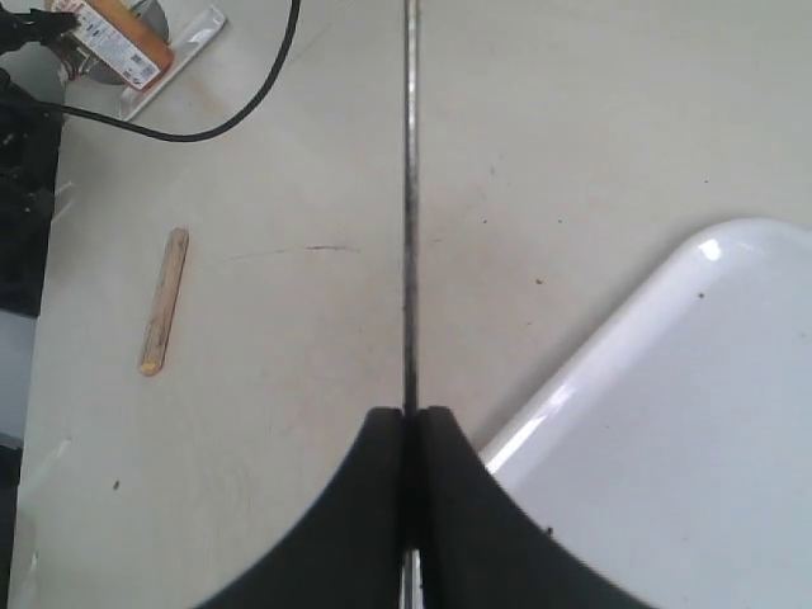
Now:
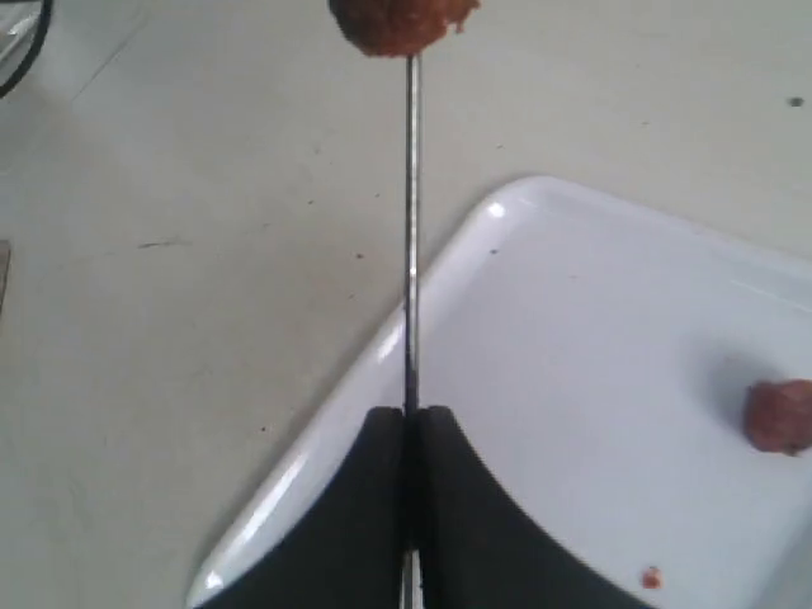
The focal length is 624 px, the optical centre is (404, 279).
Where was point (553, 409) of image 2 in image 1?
[775, 478]
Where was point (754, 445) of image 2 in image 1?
out of view
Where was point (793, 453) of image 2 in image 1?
out of view
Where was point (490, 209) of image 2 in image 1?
[700, 249]
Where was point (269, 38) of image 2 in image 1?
[445, 55]
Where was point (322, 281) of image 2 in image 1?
[497, 303]
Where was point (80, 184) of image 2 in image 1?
[251, 183]
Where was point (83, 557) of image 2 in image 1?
[242, 543]
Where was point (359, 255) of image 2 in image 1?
[538, 281]
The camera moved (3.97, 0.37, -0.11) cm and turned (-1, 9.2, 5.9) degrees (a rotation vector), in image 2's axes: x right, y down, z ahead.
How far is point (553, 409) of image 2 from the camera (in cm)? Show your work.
Match in image 1: (775, 478)
Lens distortion: small
Corrected for the turn = (775, 478) rotated by (1, -9.2, -5.9) degrees = (665, 420)
Parallax in x = 665 - 553 = 112 px
Pixels from centre = 665 - 404 = 261 px
Depth = (focal length * move right - pixels from centre * move ahead) / parallax = (624 * 3.97 - 261 * (-0.11)) / 112 = (2477.28 - (-28.71)) / 112 = 2505.99 / 112 = 22.4 cm
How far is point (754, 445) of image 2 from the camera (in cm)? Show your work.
Match in image 1: out of view, so can't triangulate
Depth ~ 19.1 cm
